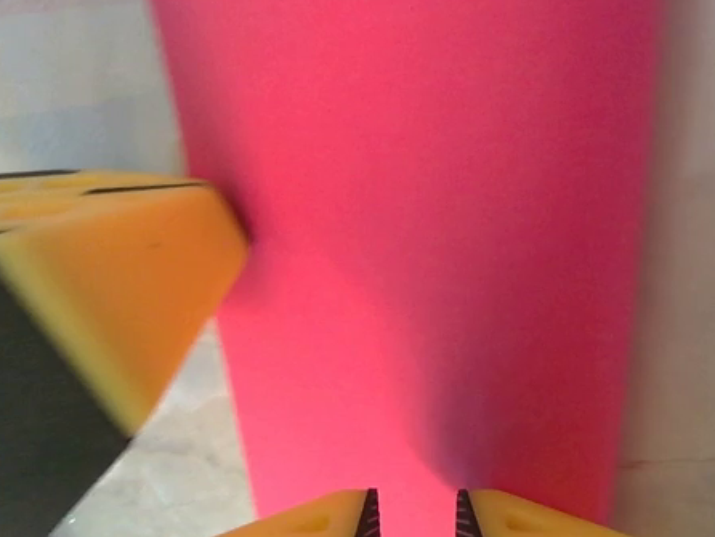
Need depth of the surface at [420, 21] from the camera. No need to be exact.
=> The surface at [420, 21] sits about 8 cm away.
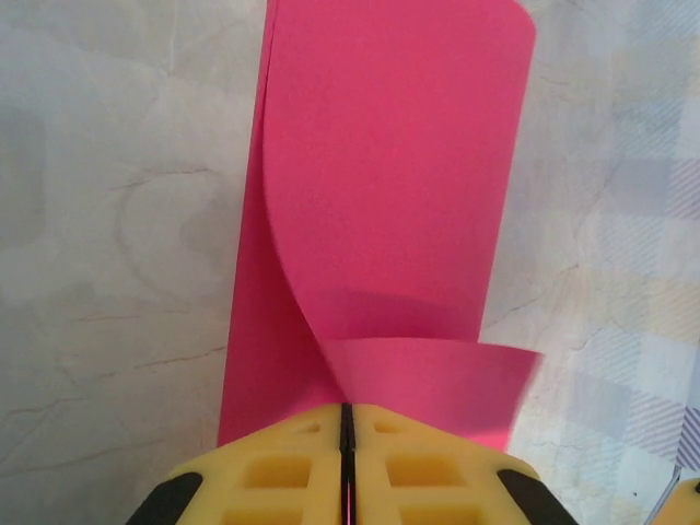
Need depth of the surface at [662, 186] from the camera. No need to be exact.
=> The surface at [662, 186] sits about 31 cm away.
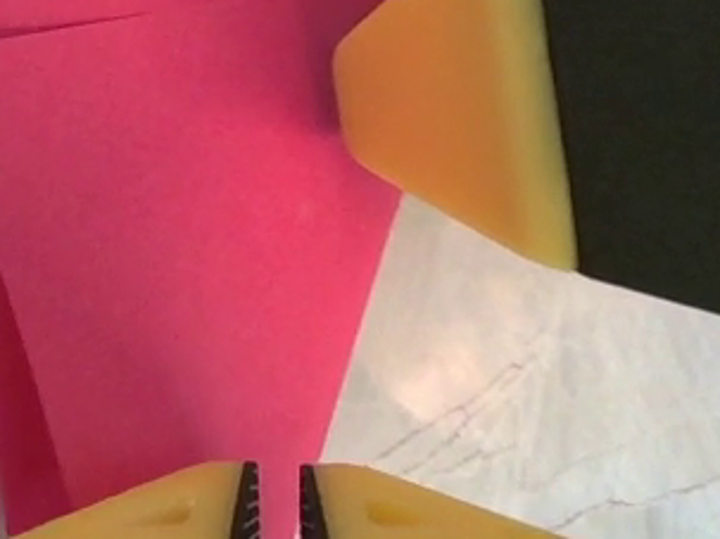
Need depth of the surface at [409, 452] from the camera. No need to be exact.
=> The surface at [409, 452] sits about 14 cm away.
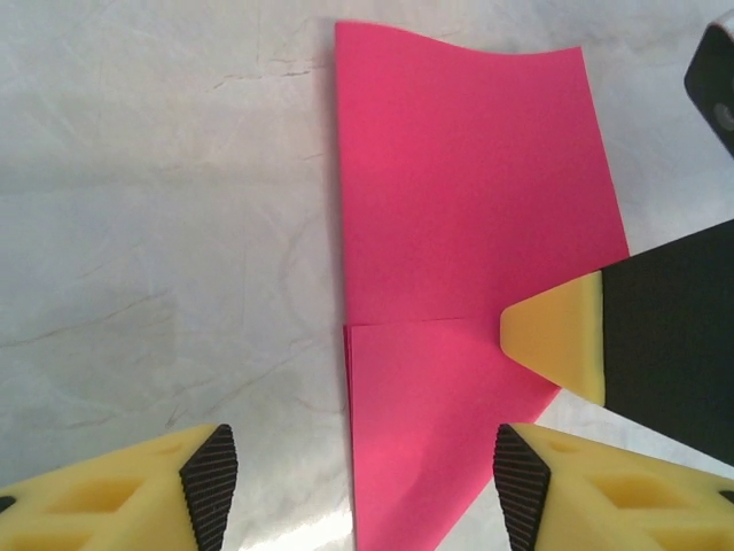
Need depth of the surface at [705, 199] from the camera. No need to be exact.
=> The surface at [705, 199] sits about 26 cm away.
